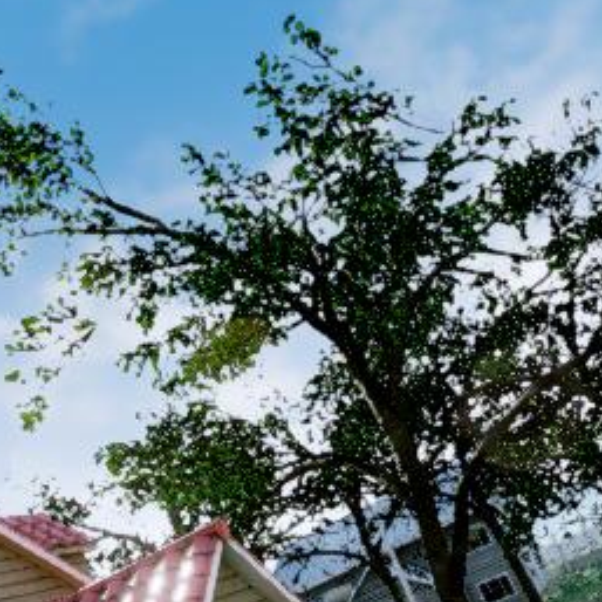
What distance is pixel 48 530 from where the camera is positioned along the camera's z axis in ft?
54.7

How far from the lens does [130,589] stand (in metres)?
11.0

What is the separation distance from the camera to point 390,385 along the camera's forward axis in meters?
12.8

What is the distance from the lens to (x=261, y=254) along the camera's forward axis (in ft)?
36.5

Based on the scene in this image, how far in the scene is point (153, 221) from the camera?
13.5 metres

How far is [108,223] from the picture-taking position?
37.7 ft

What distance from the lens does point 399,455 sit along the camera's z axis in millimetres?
12094

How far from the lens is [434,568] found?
37.4 feet
